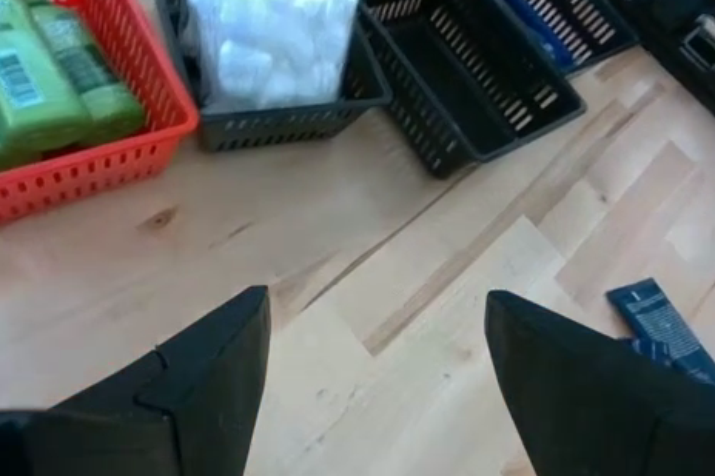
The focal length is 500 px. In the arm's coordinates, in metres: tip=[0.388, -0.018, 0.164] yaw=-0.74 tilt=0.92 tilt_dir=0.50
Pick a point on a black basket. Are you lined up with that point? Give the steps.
Black basket: pixel (486, 94)
Spot straight below the gripper: (228, 406)
Error right in the image ≈ 0.166 m
Error up in the image ≈ 0.229 m
Image right, in the arm's axes = (cos(yaw), sin(yaw)) = (cos(-0.74), sin(-0.74)) = (0.738, -0.674)
Image up, in the arm's axes = (-sin(yaw), cos(yaw)) = (0.674, 0.738)
Move = error right × image right + error up × image up = 0.166 × (0.738, -0.674) + 0.229 × (0.674, 0.738) = (0.277, 0.057) m
Goal = tip + move = (0.388, -0.018) + (0.277, 0.057) = (0.665, 0.039) m
Length of the move = √(0.277² + 0.057²) = 0.283 m
Lined up (within 0.02 m)? 0.283 ≥ 0.02, so no
